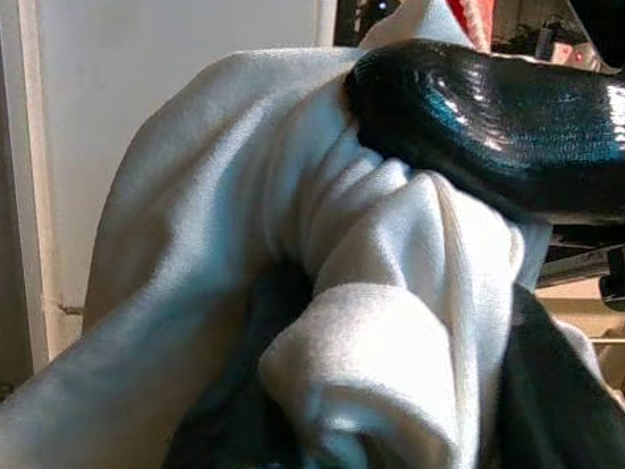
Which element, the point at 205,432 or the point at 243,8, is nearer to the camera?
the point at 205,432

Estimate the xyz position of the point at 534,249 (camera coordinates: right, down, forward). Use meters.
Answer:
(0.034, 0.002, 0.082)

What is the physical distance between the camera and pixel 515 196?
77 millimetres

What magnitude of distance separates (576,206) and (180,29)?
0.227 meters

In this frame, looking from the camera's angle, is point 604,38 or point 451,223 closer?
point 451,223

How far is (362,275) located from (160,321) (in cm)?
4.4

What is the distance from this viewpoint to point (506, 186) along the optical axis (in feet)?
0.249

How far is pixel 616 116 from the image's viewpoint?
0.085m

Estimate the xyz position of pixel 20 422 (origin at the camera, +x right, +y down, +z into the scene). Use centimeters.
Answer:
(-4.6, 3.0, 8.7)

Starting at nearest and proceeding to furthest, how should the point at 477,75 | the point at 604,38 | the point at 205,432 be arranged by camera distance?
the point at 205,432 → the point at 477,75 → the point at 604,38

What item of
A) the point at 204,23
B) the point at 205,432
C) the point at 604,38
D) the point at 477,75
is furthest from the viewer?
the point at 204,23

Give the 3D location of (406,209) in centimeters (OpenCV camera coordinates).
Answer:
(1.2, -0.3, 6.8)

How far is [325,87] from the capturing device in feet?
0.287

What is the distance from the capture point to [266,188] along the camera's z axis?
91 mm

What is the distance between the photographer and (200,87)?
10.7 cm

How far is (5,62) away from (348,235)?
23.0 centimetres

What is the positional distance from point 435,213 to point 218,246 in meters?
0.042

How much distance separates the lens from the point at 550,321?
67mm

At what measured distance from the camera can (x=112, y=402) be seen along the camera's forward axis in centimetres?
9.1

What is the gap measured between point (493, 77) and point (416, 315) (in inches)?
1.59

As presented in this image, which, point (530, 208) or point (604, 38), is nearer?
point (530, 208)

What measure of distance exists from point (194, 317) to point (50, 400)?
26mm

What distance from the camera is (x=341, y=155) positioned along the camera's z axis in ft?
0.263
